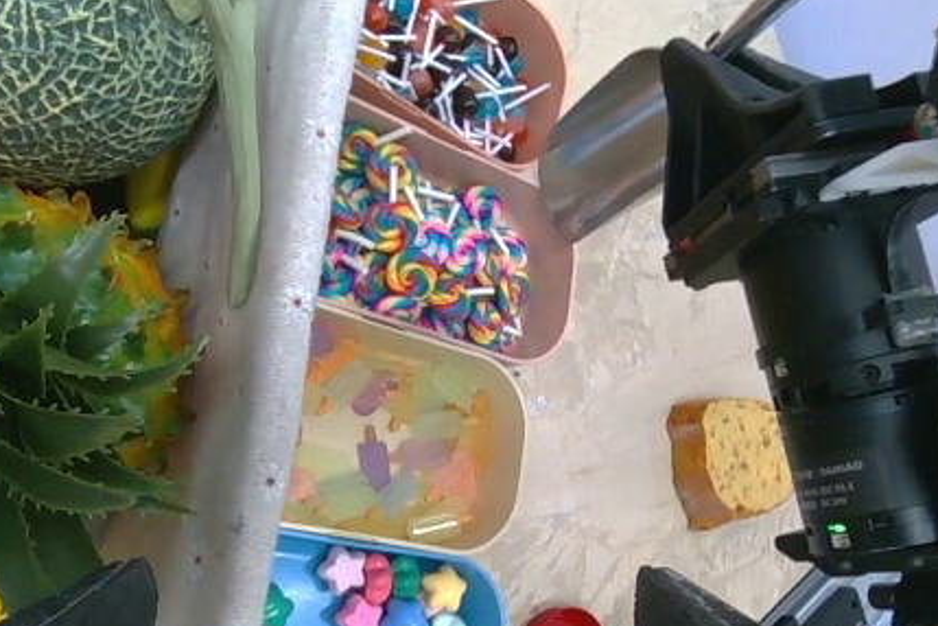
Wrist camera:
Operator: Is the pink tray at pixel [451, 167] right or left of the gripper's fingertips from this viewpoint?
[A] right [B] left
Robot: A
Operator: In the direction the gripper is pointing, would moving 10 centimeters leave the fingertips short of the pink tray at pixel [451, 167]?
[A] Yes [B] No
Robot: A
